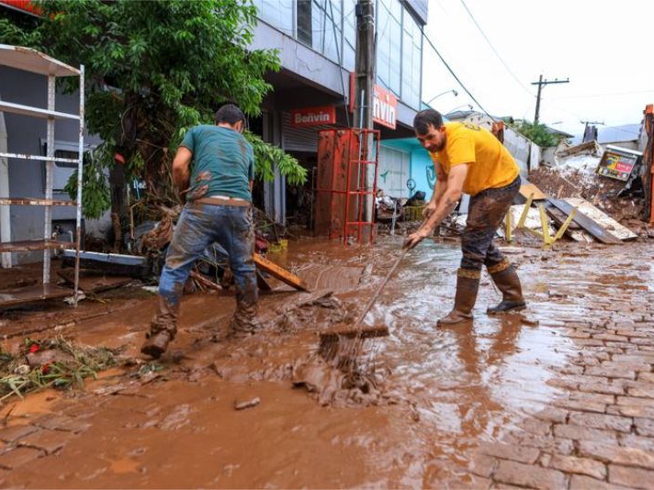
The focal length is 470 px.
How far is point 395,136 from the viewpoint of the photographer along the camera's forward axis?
57.8 ft

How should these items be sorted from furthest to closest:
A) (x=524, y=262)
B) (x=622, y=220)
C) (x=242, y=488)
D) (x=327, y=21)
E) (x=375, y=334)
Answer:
(x=622, y=220) > (x=327, y=21) > (x=524, y=262) > (x=375, y=334) > (x=242, y=488)

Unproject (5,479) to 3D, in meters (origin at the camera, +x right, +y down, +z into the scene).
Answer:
(-1.29, 0.94, 1.89)

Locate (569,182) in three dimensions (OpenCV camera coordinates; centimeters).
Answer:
(770, -200, 1499)

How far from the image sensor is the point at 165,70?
547 cm

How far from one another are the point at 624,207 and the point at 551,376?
483 inches

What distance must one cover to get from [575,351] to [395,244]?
22.0 feet

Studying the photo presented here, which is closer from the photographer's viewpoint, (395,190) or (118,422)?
(118,422)

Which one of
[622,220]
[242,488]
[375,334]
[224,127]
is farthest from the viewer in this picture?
[622,220]

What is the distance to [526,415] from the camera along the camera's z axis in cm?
237

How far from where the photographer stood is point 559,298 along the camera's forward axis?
489 centimetres

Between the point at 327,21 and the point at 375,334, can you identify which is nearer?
the point at 375,334

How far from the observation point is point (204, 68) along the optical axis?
5479 mm

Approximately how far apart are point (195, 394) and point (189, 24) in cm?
389

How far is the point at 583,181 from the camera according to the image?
14.4 metres

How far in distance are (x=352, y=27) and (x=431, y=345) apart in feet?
34.1

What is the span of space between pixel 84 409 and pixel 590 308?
4276 mm

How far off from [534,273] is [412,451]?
504 centimetres

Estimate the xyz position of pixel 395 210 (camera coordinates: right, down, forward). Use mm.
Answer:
(1886, -950, 13004)

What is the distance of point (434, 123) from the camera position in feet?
12.3

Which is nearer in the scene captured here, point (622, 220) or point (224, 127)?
point (224, 127)

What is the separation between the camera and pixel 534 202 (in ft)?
39.0

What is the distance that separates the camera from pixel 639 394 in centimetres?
260
